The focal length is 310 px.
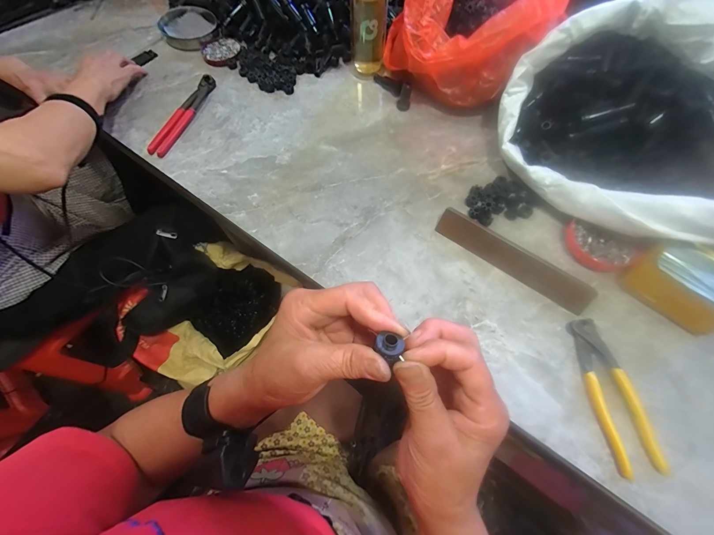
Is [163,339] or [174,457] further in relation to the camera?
[163,339]

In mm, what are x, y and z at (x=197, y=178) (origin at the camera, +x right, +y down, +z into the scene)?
(-267, -149, 514)

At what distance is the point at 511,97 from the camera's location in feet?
1.56

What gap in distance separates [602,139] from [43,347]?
1.20 metres

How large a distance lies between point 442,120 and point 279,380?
53.6 cm

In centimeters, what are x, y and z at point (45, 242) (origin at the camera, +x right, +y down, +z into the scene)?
(-64.3, -5.2, 63.4)

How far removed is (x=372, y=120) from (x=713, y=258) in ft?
1.71

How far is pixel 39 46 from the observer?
2.268 feet

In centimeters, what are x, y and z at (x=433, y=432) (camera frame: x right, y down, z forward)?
(4.9, 10.6, 19.7)

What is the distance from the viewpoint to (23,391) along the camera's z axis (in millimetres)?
913

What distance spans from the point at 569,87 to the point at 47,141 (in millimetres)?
732

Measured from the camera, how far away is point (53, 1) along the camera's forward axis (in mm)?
723

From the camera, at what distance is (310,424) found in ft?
1.64

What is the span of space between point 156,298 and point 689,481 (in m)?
0.84

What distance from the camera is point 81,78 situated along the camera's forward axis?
0.52 meters

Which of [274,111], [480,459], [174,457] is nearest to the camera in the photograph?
[480,459]

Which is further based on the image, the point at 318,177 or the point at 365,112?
the point at 365,112

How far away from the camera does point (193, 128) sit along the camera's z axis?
1.833 feet

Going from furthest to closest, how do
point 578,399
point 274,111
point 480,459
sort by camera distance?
point 274,111
point 578,399
point 480,459

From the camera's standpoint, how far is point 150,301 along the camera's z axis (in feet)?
2.11

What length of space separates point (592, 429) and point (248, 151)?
62.2 centimetres

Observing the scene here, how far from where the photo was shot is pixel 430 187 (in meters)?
0.49

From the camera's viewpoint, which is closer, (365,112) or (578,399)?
(578,399)
